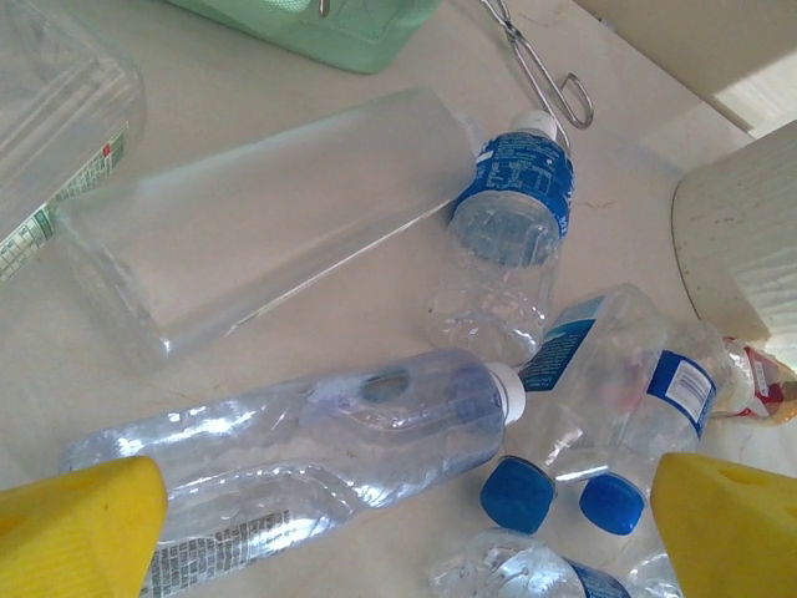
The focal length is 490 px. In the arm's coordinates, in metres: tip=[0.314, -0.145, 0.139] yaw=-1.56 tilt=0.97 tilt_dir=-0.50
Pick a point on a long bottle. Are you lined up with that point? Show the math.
Long bottle: at (267, 467)
Where the gripper would land if lowered straight down: (270, 481)
Gap right in the image ~ -0.002 m
Gap up in the image ~ 0.004 m
Image right, in the arm's axes = (cos(yaw), sin(yaw)) = (cos(-1.56), sin(-1.56)) = (0.011, -1.000)
Image up, in the arm's axes = (-sin(yaw), cos(yaw)) = (1.000, 0.011)
Move = gap right * image right + gap up * image up = -0.002 * (0.011, -1.000) + 0.004 * (1.000, 0.011) = (0.004, 0.002) m
Goal = tip + move = (0.314, -0.145) + (0.004, 0.002) = (0.318, -0.143) m
Distance to move = sqrt(0.004**2 + 0.002**2) = 0.004 m
Lined up (within 0.02 m)? 0.004 < 0.02, so yes
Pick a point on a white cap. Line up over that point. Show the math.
White cap: at (511, 386)
Where the gripper would land if lowered straight down: (270, 481)
Gap right in the image ~ 0.115 m
Gap up in the image ~ 0.042 m
Image right, in the arm's axes = (cos(yaw), sin(yaw)) = (cos(-1.56), sin(-1.56)) = (0.011, -1.000)
Image up, in the arm's axes = (-sin(yaw), cos(yaw)) = (1.000, 0.011)
Move = gap right * image right + gap up * image up = 0.115 * (0.011, -1.000) + 0.042 * (1.000, 0.011) = (0.043, -0.115) m
Goal = tip + move = (0.314, -0.145) + (0.043, -0.115) = (0.357, -0.260) m
Distance to move = sqrt(0.043**2 + (-0.115)**2) = 0.123 m
Lined up to begin with (within 0.02 m)? 0.123 >= 0.02, so no
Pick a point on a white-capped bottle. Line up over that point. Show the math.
White-capped bottle: at (507, 229)
Where the gripper would land if lowered straight down: (270, 481)
Gap right in the image ~ 0.105 m
Gap up in the image ~ 0.114 m
Image right, in the arm's axes = (cos(yaw), sin(yaw)) = (cos(-1.56), sin(-1.56)) = (0.011, -1.000)
Image up, in the arm's axes = (-sin(yaw), cos(yaw)) = (1.000, 0.011)
Move = gap right * image right + gap up * image up = 0.105 * (0.011, -1.000) + 0.114 * (1.000, 0.011) = (0.115, -0.104) m
Goal = tip + move = (0.314, -0.145) + (0.115, -0.104) = (0.429, -0.249) m
Distance to move = sqrt(0.115**2 + (-0.104)**2) = 0.155 m
Lined up to begin with (within 0.02 m)? 0.155 >= 0.02, so no
